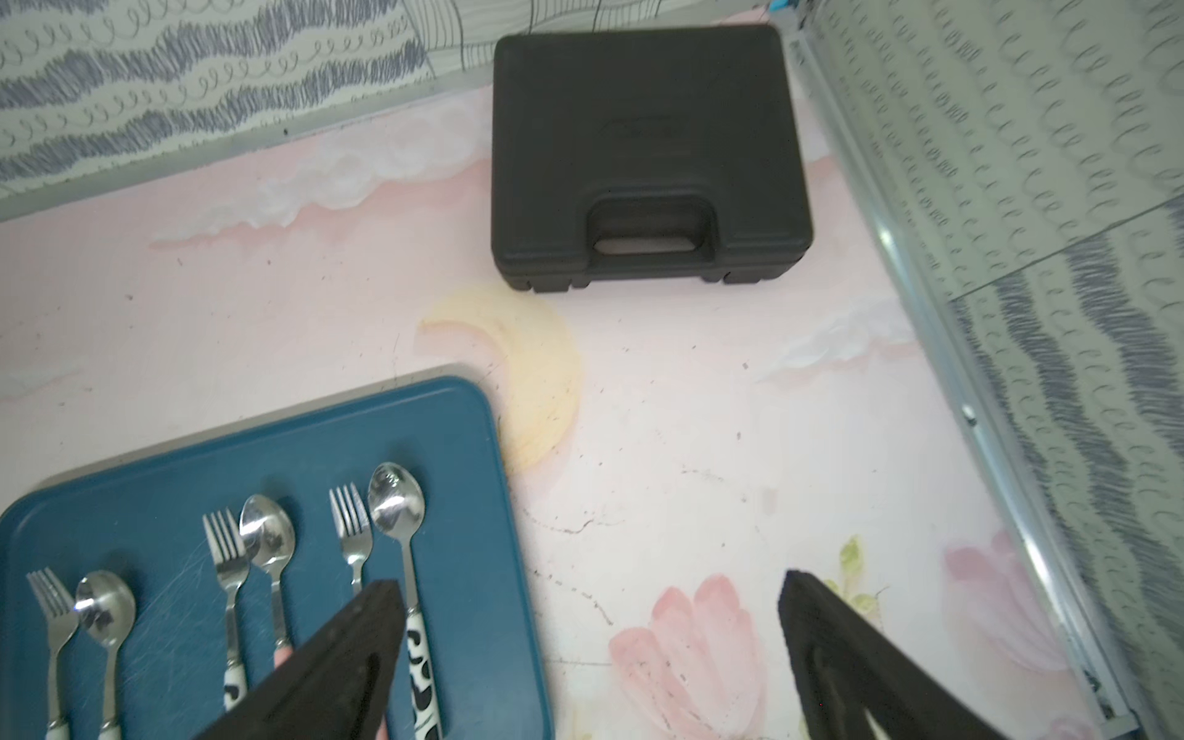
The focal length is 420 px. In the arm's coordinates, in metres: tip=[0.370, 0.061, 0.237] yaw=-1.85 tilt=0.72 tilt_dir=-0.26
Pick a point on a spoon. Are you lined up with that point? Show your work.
Spoon: at (105, 602)
Spot straight below the gripper: (593, 516)
Gap right in the picture ≈ -0.346 m
Gap up in the picture ≈ -0.056 m
Picture right, in the arm's axes = (cos(yaw), sin(yaw)) = (cos(-1.85), sin(-1.85)) = (-0.276, -0.961)
Picture up, in the arm's axes = (-sin(yaw), cos(yaw)) = (0.961, -0.276)
Move = gap right × picture right + gap up × picture up = -0.346 × (-0.276, -0.961) + (-0.056) × (0.961, -0.276) = (0.042, 0.348) m
New position = tip + move = (0.370, 0.061) + (0.042, 0.348) = (0.412, 0.409) m
Length of the move = √(0.042² + 0.348²) = 0.351 m
Lined up (within 0.02 m)? 0.351 ≥ 0.02, so no
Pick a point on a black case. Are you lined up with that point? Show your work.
Black case: at (647, 134)
Spot straight below the gripper: (593, 516)
Gap right in the picture ≈ 0.041 m
Gap up in the picture ≈ 0.258 m
Picture right, in the arm's axes = (cos(yaw), sin(yaw)) = (cos(-1.85), sin(-1.85)) = (-0.276, -0.961)
Picture up, in the arm's axes = (-sin(yaw), cos(yaw)) = (0.961, -0.276)
Move = gap right × picture right + gap up × picture up = 0.041 × (-0.276, -0.961) + 0.258 × (0.961, -0.276) = (0.237, -0.111) m
New position = tip + move = (0.370, 0.061) + (0.237, -0.111) = (0.607, -0.050) m
Length of the move = √(0.237² + (-0.111)²) = 0.262 m
Lined up (within 0.02 m)? 0.262 ≥ 0.02, so no
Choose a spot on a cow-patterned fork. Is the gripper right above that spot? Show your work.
Cow-patterned fork: at (232, 566)
Spot straight below the gripper: (593, 516)
Gap right in the picture ≈ -0.265 m
Gap up in the picture ≈ -0.034 m
Picture right, in the arm's axes = (cos(yaw), sin(yaw)) = (cos(-1.85), sin(-1.85)) = (-0.276, -0.961)
Picture up, in the arm's axes = (-sin(yaw), cos(yaw)) = (0.961, -0.276)
Move = gap right × picture right + gap up × picture up = -0.265 × (-0.276, -0.961) + (-0.034) × (0.961, -0.276) = (0.040, 0.264) m
New position = tip + move = (0.370, 0.061) + (0.040, 0.264) = (0.410, 0.325) m
Length of the move = √(0.040² + 0.264²) = 0.267 m
Lined up (within 0.02 m)? 0.267 ≥ 0.02, so no
